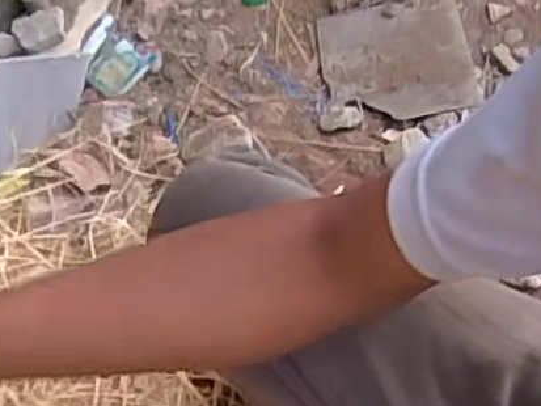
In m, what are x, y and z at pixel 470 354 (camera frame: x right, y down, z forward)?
(0.122, 0.093, 0.503)

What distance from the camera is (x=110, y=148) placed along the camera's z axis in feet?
3.680

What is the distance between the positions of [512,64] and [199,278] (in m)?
0.846

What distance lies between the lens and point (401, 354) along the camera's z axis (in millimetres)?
503

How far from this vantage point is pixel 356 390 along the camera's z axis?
0.518 metres

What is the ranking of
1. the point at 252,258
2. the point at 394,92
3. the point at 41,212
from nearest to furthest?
the point at 252,258
the point at 41,212
the point at 394,92

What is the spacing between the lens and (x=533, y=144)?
338mm

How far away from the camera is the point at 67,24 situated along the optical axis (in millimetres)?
1240

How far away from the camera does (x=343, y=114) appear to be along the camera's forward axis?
1137 mm

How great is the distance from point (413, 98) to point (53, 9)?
54.4 cm

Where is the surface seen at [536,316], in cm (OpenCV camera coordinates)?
(17.2, 7.4, 52.9)

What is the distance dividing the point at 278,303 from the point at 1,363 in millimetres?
148

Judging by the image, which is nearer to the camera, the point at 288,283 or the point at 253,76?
the point at 288,283

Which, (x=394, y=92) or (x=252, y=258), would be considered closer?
(x=252, y=258)

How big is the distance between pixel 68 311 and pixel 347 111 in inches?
29.03

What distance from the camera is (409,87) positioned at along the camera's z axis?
45.78 inches

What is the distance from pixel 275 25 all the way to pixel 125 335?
2.835 feet

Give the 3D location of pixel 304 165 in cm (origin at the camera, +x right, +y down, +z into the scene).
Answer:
(4.5, -4.9, 108.9)

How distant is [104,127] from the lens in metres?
1.140

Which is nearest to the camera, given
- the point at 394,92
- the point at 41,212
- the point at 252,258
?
the point at 252,258

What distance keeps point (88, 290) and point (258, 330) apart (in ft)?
0.306

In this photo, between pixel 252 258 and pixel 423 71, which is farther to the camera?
pixel 423 71

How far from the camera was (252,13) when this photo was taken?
1.250 m
